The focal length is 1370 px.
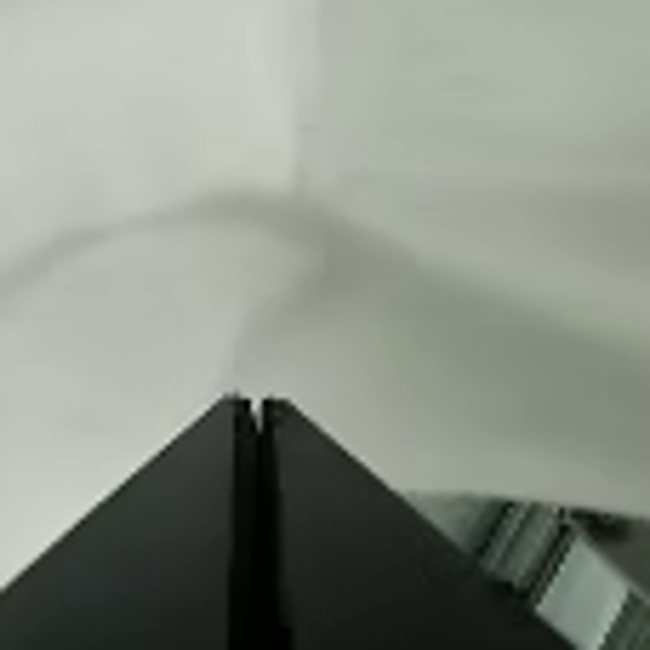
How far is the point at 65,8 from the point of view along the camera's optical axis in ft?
0.743

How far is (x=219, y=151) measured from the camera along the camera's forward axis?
0.870 feet

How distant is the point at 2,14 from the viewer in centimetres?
21.8

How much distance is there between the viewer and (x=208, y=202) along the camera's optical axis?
267mm

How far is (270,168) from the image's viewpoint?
0.904 feet

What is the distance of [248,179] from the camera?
27.3cm

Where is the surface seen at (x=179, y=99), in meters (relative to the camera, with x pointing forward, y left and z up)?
(0.254, 0.027, 0.042)

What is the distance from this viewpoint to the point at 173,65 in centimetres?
25.0

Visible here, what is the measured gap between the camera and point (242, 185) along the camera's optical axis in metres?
0.272

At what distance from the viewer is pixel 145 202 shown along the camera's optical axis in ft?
0.842

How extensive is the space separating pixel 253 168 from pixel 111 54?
0.146 feet

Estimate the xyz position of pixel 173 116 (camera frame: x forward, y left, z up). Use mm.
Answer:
(254, 28, 39)

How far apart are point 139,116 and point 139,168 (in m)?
0.010

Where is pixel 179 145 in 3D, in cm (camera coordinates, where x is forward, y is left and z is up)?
(25.8, 2.8, 3.4)
